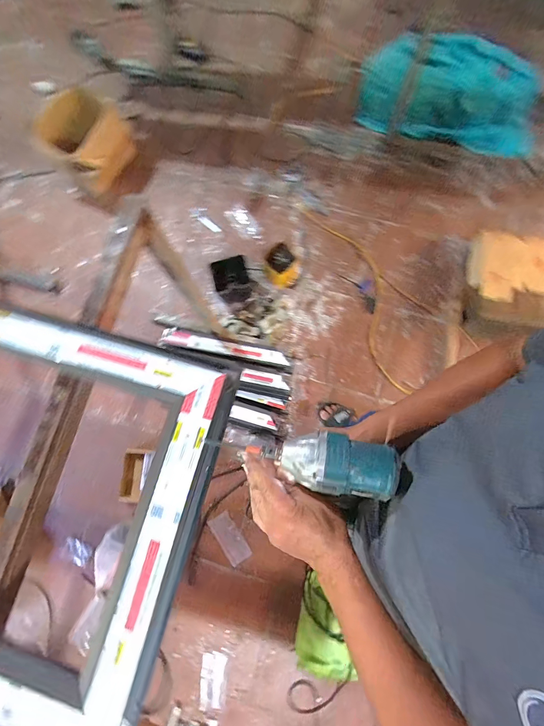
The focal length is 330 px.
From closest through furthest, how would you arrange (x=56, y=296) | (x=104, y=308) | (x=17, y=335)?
(x=17, y=335)
(x=104, y=308)
(x=56, y=296)

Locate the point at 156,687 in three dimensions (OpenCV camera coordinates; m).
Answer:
(-0.417, 1.167, 1.188)

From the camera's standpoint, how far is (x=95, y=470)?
1323 millimetres

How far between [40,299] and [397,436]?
5.353 ft

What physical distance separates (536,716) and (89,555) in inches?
59.42

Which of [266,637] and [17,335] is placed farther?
[266,637]

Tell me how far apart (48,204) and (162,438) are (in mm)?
1261

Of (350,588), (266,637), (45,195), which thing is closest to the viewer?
(350,588)

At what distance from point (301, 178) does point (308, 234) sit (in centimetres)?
30.1

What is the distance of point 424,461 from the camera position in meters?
0.36

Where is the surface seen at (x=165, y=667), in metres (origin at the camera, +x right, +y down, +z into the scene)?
(-0.392, 1.121, 1.217)

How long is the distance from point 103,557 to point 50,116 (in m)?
1.72

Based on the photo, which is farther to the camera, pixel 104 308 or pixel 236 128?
pixel 236 128

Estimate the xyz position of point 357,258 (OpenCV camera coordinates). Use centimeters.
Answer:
(39.2, -47.6, 151.1)

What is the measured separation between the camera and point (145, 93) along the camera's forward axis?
1845 mm

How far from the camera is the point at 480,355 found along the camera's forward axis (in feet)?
1.44

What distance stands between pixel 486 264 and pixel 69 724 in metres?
1.82

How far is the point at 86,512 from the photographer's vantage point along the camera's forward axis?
1328 mm

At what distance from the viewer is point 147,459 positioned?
1357 millimetres

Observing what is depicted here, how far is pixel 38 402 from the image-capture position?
1456 millimetres

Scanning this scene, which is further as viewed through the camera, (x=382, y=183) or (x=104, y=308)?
(x=382, y=183)

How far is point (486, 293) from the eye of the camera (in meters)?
1.29

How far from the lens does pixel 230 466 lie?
1343 mm
